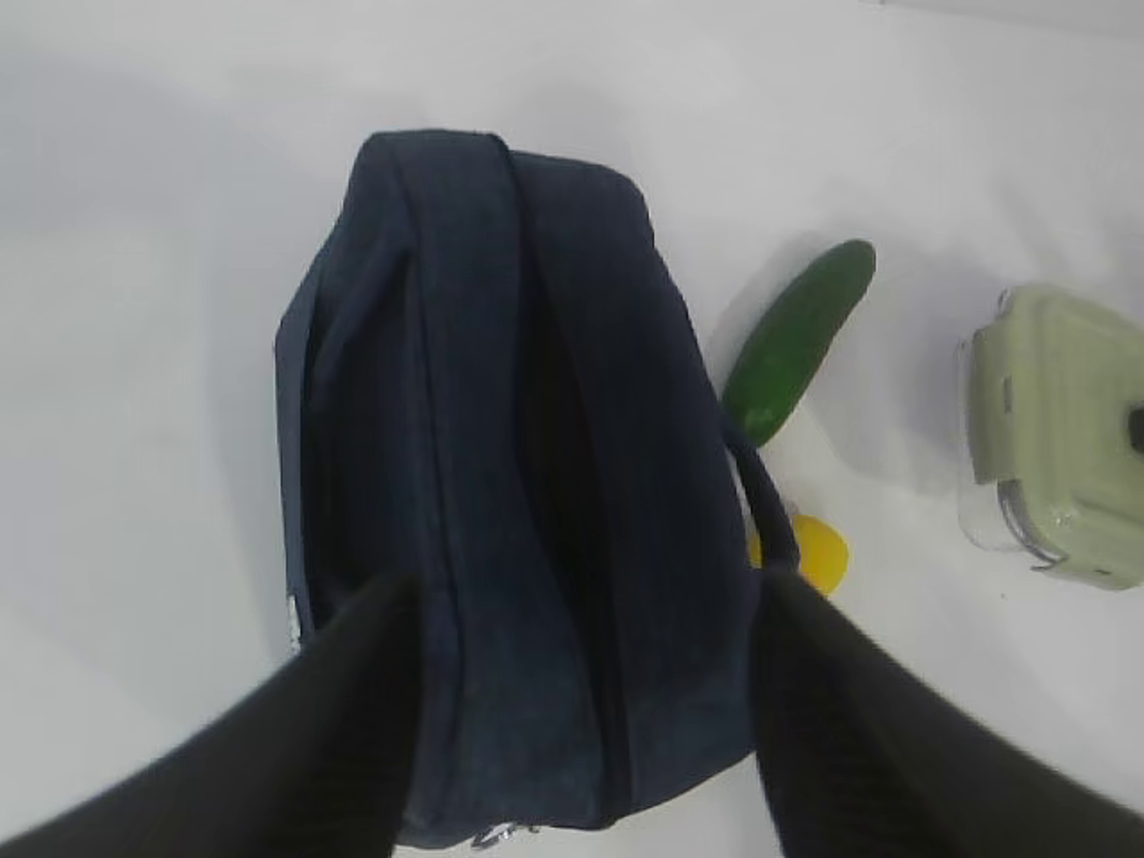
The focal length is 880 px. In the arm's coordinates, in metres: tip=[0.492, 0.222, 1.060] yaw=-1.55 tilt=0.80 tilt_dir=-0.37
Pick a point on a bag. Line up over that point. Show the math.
Bag: pixel (503, 429)
Spot straight below the gripper: (329, 694)
Gap right in the picture ≈ 0.018 m
Gap up in the picture ≈ 0.065 m
Picture right, in the arm's axes = (cos(yaw), sin(yaw)) = (cos(-1.55), sin(-1.55)) = (0.021, -1.000)
Picture up, in the arm's axes = (-sin(yaw), cos(yaw)) = (1.000, 0.021)
Move = gap right × picture right + gap up × picture up = 0.018 × (0.021, -1.000) + 0.065 × (1.000, 0.021) = (0.065, -0.017) m
Goal = tip + move = (0.492, 0.222) + (0.065, -0.017) = (0.557, 0.205) m
Distance to move = √(0.065² + (-0.017)²) = 0.067 m
Lined up already (within 0.02 m)? 0.067 ≥ 0.02, so no
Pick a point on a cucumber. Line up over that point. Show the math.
Cucumber: pixel (789, 344)
Spot straight below the gripper: (329, 694)
Gap right in the picture ≈ 0.222 m
Gap up in the picture ≈ 0.186 m
Picture right, in the arm's axes = (cos(yaw), sin(yaw)) = (cos(-1.55), sin(-1.55)) = (0.021, -1.000)
Picture up, in the arm's axes = (-sin(yaw), cos(yaw)) = (1.000, 0.021)
Move = gap right × picture right + gap up × picture up = 0.222 × (0.021, -1.000) + 0.186 × (1.000, 0.021) = (0.191, -0.218) m
Goal = tip + move = (0.492, 0.222) + (0.191, -0.218) = (0.683, 0.004) m
Distance to move = √(0.191² + (-0.218)²) = 0.290 m
Lined up already (within 0.02 m)? 0.290 ≥ 0.02, so no
